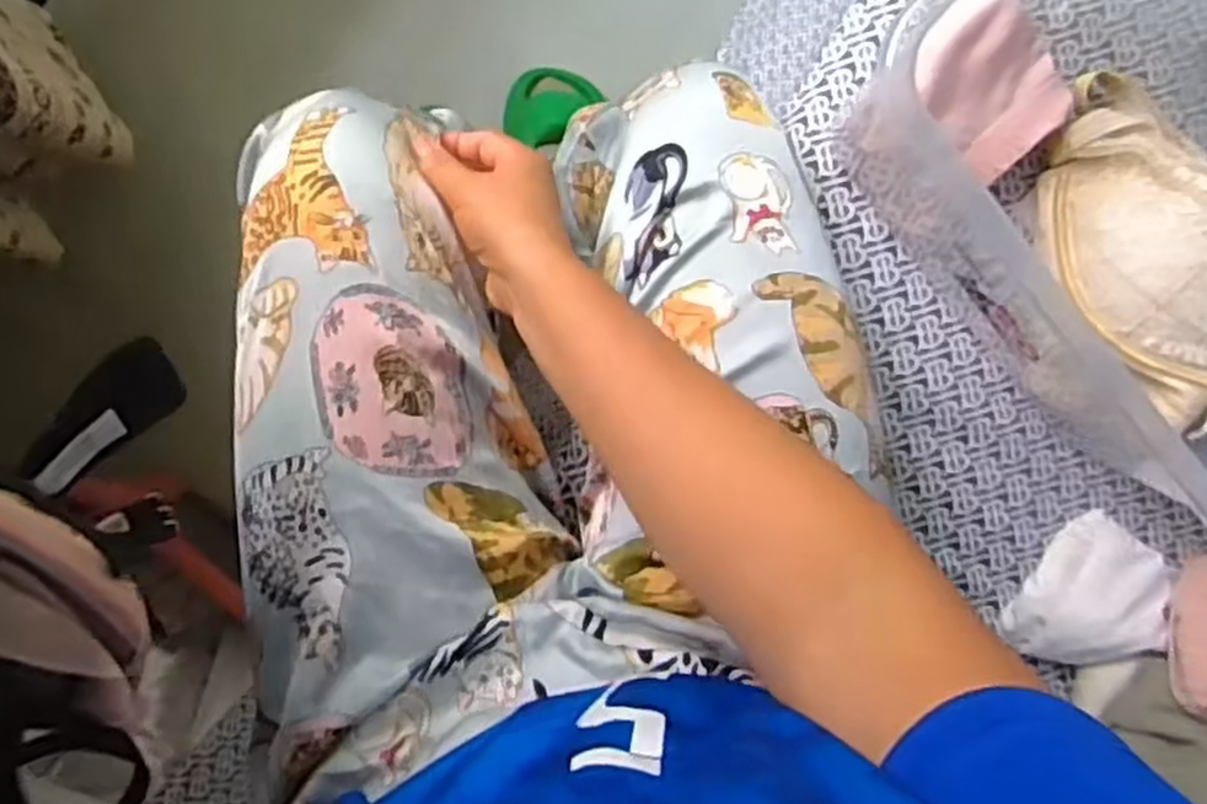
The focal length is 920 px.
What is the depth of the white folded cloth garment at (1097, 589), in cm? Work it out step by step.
Endpoints: (1000, 612), (1168, 611)
True span ≈ 10.9 cm
Apparent span = √((1168 − 1000)² + (612 − 611)²) = 168 px
Distance from the camera = focal length × true span / apparent span = 920 × 10.9 / 168 = 59.7 cm
